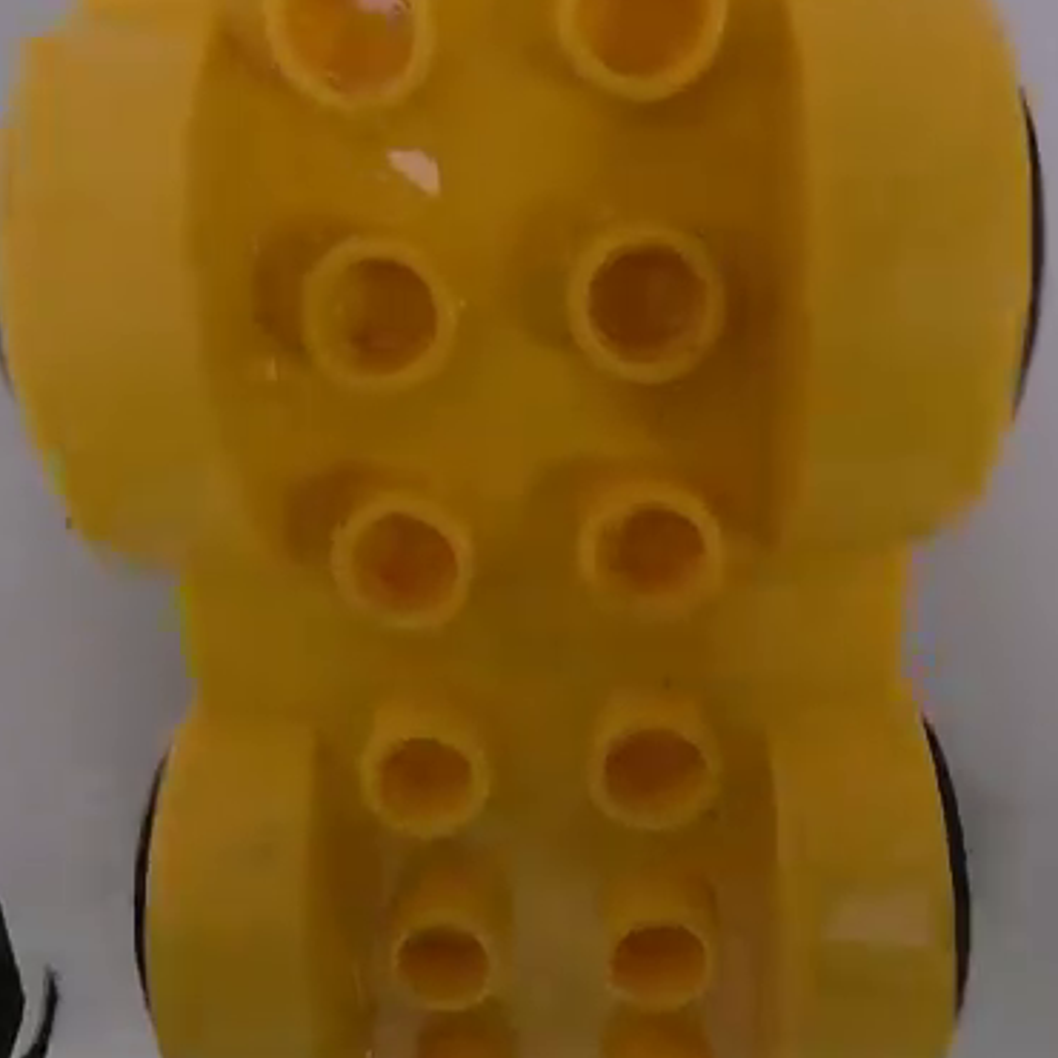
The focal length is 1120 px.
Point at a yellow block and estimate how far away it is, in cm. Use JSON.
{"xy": [513, 270], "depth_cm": 6.7}
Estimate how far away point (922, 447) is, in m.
0.07
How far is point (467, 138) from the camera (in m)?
0.07
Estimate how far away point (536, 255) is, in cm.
6.7
